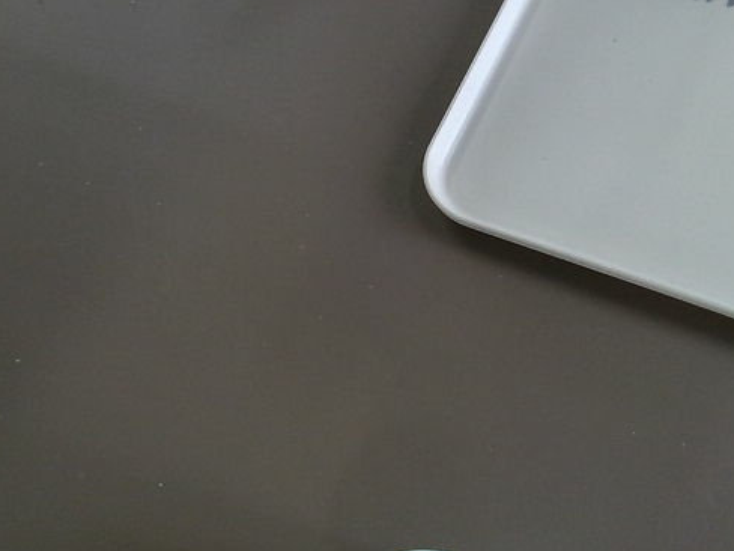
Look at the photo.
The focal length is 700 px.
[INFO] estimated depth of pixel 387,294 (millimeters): 344
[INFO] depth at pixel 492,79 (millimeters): 373
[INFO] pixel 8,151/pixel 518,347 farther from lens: pixel 8,151
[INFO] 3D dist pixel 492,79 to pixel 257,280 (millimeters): 166
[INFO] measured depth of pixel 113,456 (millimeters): 346
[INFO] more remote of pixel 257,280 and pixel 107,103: pixel 107,103
